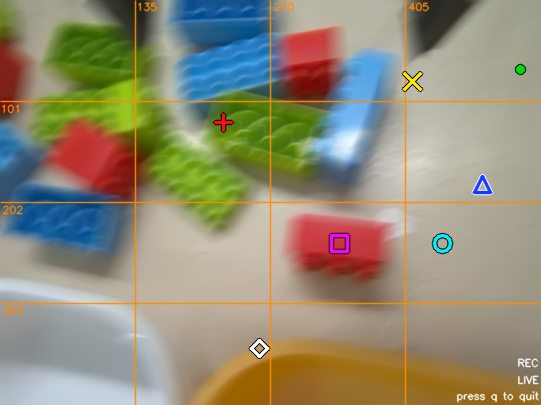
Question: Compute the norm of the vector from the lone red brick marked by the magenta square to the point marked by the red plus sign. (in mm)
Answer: roughly 103 mm

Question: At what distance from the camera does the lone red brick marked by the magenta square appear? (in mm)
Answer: roughly 188 mm

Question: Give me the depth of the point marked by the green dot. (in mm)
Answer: roughly 229 mm

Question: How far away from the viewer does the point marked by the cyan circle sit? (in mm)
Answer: roughly 208 mm

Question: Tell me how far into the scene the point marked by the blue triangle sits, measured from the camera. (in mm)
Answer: roughly 214 mm

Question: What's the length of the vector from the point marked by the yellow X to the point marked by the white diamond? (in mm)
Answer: roughly 181 mm

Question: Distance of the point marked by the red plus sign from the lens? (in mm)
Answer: roughly 239 mm

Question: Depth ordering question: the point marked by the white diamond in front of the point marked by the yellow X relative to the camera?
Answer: yep

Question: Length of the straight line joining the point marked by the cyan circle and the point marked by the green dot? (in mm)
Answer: roughly 110 mm

